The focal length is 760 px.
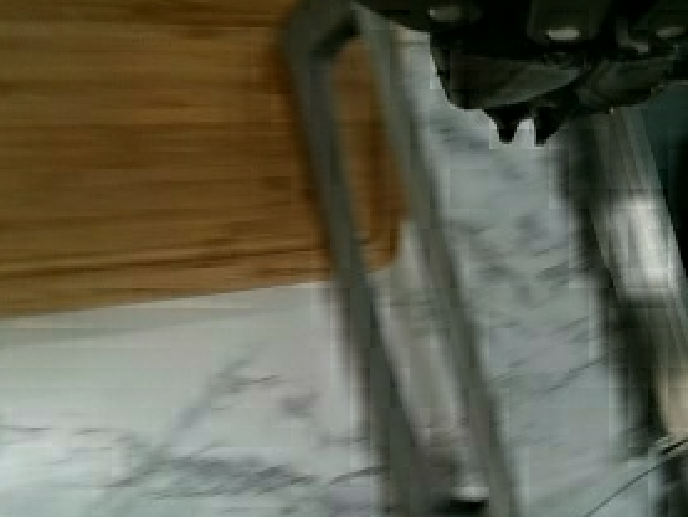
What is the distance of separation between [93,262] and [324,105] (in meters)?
0.14

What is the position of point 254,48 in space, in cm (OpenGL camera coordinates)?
(-4.6, 10.9, -40.1)

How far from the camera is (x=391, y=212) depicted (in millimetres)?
416

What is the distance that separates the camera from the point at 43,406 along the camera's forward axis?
0.35 meters

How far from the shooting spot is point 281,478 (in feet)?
1.27

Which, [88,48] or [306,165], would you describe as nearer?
[88,48]

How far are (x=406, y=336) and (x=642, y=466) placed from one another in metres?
0.18

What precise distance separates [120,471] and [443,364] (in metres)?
0.18

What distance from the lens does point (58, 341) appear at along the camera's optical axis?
36.0 cm

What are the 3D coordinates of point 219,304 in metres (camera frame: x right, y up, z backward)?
(-0.063, -0.023, -0.393)

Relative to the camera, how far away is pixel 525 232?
1.548ft

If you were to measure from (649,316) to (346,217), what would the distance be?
206 mm

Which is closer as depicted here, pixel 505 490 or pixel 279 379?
pixel 505 490

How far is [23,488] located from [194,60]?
214 millimetres

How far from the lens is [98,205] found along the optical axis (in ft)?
1.18

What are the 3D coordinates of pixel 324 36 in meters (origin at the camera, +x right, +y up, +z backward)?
(-0.010, 0.109, -0.377)

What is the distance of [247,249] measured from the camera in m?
0.38

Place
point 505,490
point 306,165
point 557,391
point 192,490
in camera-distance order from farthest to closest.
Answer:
1. point 557,391
2. point 306,165
3. point 192,490
4. point 505,490

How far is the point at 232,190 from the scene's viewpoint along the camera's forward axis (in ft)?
1.26

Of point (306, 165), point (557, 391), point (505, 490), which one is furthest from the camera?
point (557, 391)

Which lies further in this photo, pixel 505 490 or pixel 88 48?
pixel 88 48

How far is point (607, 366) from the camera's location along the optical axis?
0.48 metres

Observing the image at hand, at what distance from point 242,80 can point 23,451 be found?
0.20 m
